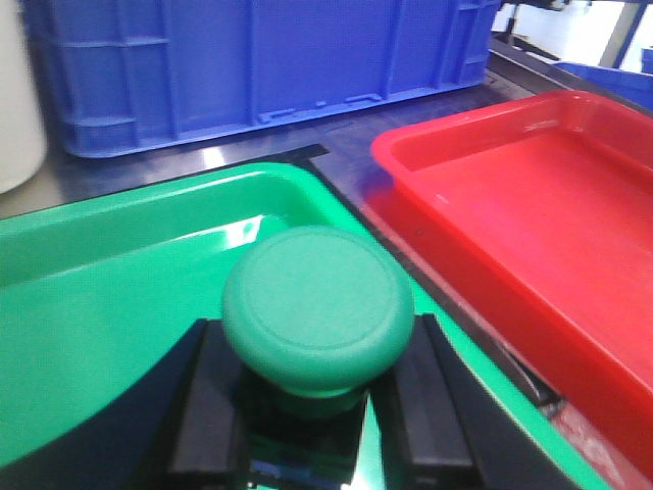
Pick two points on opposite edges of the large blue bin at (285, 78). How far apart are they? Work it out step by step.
Physical size ≈ 40.5 cm
Opposite edges: (48, 78), (482, 78)
Apparent size = 482 − 48 = 434 px
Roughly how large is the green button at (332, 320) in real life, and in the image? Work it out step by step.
Physical size ≈ 3.3 cm
Opposite edges: (245, 254), (391, 364)
Apparent size = √((391 − 245)² + (364 − 254)²) = 183 px
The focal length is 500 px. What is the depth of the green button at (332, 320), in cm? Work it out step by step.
Depth = focal length × physical size ÷ apparent size = 500 × 3.3 ÷ 183 = 9.0 cm
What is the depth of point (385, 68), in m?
0.465
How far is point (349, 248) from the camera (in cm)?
9.9
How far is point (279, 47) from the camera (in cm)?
39.9
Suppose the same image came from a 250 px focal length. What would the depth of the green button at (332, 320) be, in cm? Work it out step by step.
Depth = focal length × physical size ÷ apparent size = 250 × 3.3 ÷ 183 = 4.5 cm
